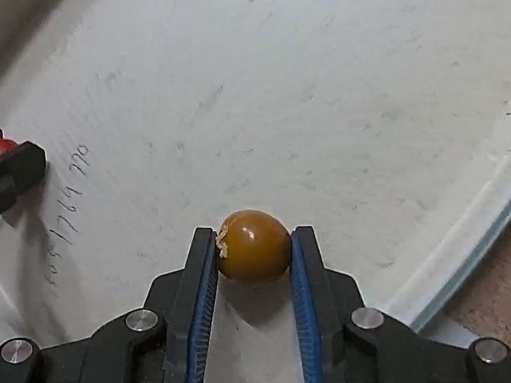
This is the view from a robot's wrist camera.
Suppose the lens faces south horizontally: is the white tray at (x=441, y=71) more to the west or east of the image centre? West.
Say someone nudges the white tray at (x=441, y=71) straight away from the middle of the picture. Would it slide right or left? Right.
